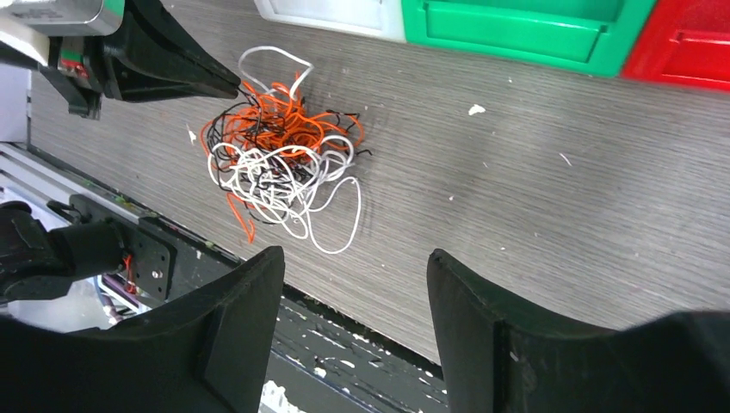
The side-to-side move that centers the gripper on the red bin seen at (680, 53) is 15.0 centimetres to the right.
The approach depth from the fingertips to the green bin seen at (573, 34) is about 10.5 centimetres.
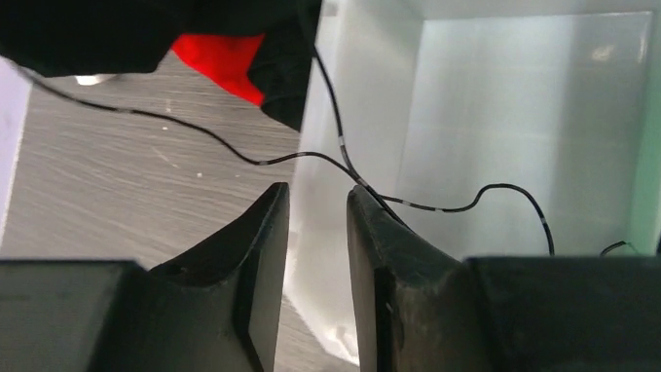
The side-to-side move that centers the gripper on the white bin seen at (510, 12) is 8.9 centimetres to the right.
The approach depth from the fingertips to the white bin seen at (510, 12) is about 8.8 centimetres.
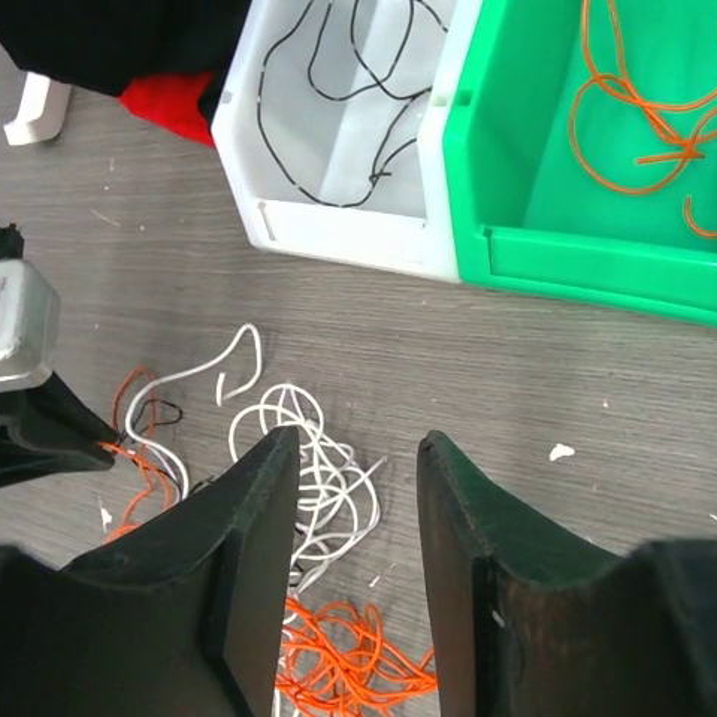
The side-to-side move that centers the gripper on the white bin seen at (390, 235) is 1.4 centimetres to the right.
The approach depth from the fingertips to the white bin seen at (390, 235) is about 14.6 centimetres.
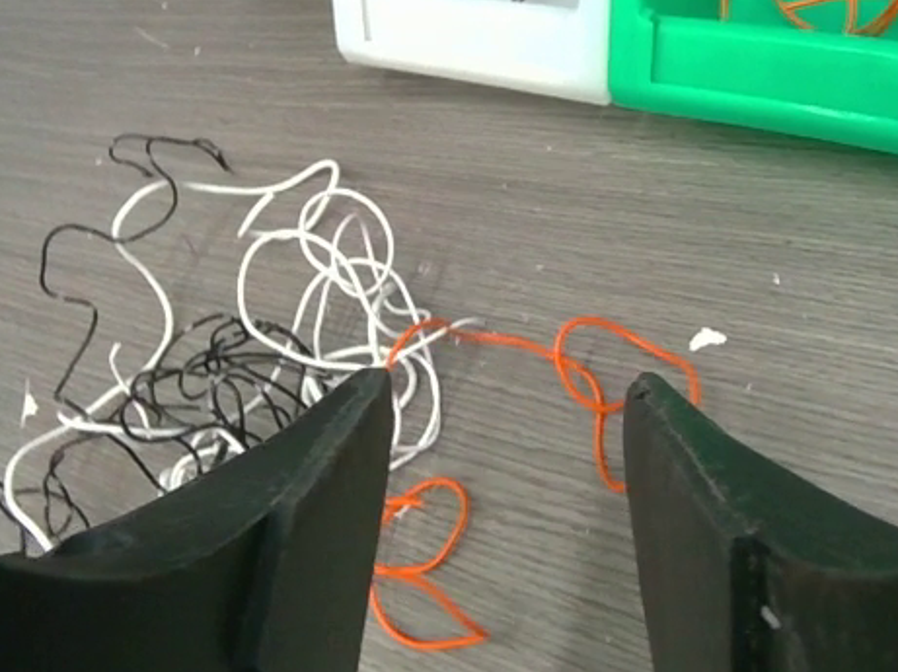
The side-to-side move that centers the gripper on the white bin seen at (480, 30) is 1.0 centimetres to the left.
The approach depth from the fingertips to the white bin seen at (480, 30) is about 17.1 centimetres.
